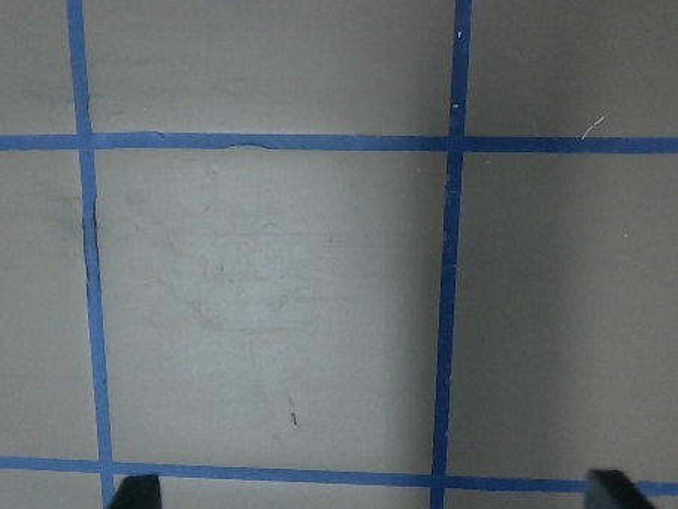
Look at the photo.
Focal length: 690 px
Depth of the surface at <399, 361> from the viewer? 47.3 cm.
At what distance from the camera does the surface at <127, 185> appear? 45.0 cm.
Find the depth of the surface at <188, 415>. 48.8 cm.
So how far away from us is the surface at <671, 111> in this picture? 42.9 cm.
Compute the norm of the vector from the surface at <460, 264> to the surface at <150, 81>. 23.2 cm.
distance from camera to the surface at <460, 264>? 45.6 cm.
